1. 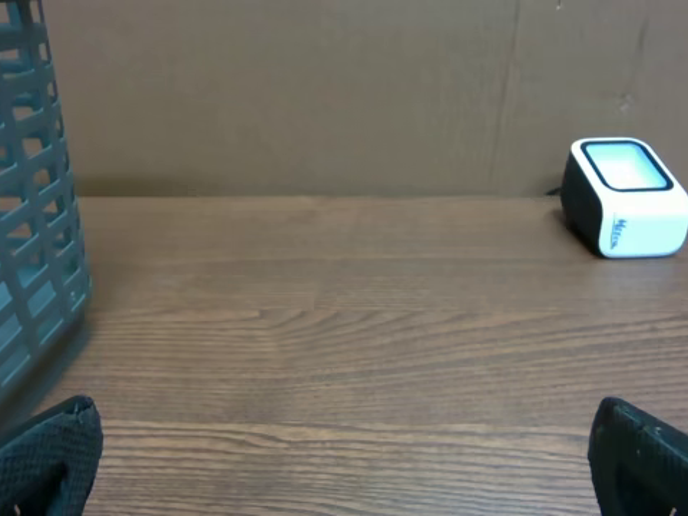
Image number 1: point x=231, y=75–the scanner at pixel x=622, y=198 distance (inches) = 17.7
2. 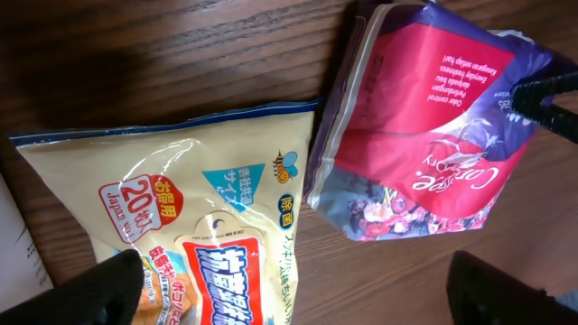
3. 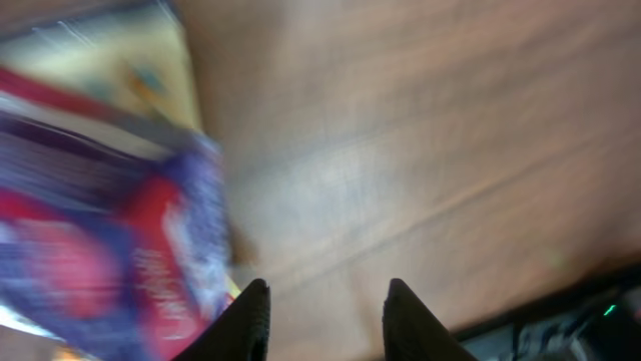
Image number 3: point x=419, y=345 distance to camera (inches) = 2.4
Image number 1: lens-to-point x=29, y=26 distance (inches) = 10.4
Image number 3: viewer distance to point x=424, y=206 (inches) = 11.3
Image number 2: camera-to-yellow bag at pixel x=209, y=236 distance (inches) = 6.1
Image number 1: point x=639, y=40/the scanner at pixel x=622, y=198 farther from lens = point x=639, y=40
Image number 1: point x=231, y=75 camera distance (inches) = 21.9
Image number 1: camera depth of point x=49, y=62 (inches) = 11.2
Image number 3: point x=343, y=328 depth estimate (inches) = 13.6
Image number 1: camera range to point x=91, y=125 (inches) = 23.4
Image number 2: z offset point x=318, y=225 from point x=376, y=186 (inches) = 3.0
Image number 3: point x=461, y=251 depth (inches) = 12.8
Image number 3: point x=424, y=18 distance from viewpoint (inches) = 8.3
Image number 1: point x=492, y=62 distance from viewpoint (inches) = 21.2
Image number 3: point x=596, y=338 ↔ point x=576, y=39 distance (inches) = 12.7
